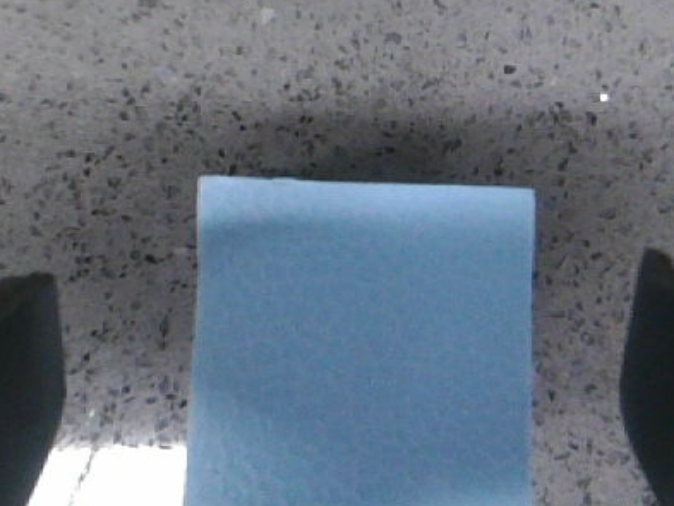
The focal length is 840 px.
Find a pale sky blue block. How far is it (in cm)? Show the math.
Pixel: (362, 402)
Edge pixels: (194, 358), (530, 364)
Apparent size = sqrt((530 - 194)^2 + (364 - 358)^2) = 336 px
Actual size ≈ 5.8 cm
Depth = focal length * actual size / apparent size = 840 * 5.8 / 336 = 14.5 cm
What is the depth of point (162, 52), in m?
0.21
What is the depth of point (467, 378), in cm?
14.6
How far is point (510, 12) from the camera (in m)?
0.22
